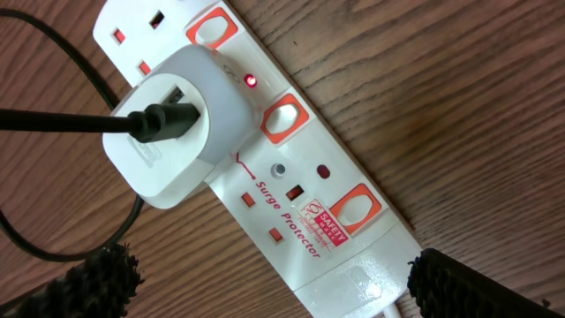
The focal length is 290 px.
<question>From the wrist camera view, how far is the small red light at (250, 79) from the fingertips in m? No need to be exact. Reply in plain English.</question>
<answer>The distance from the fingertips to the small red light at (250, 79) is 0.08 meters.</answer>
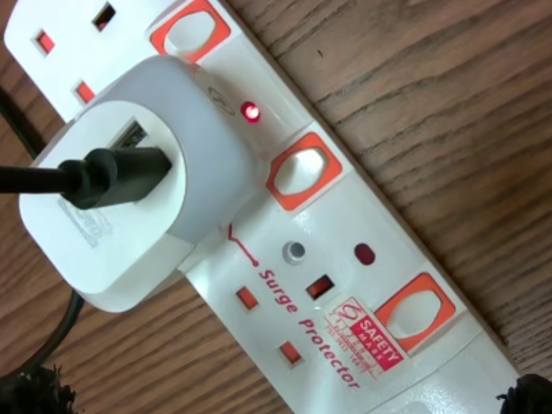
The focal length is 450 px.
<question>From the wrist camera view, how far is the small red light at (250, 109) from the fingertips in m? No need to be exact. Reply in plain English.</question>
<answer>The distance from the fingertips to the small red light at (250, 109) is 0.08 meters.</answer>
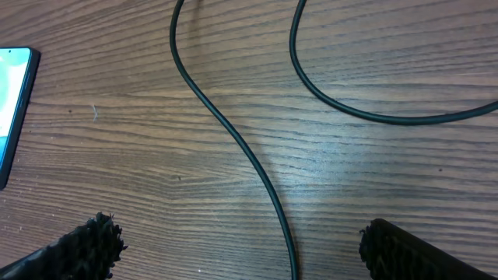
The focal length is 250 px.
<question>From the wrist camera view, how far is the phone from the fingertips in m? No need to be exact. Reply in plain English.</question>
<answer>The distance from the fingertips to the phone is 0.33 meters.</answer>
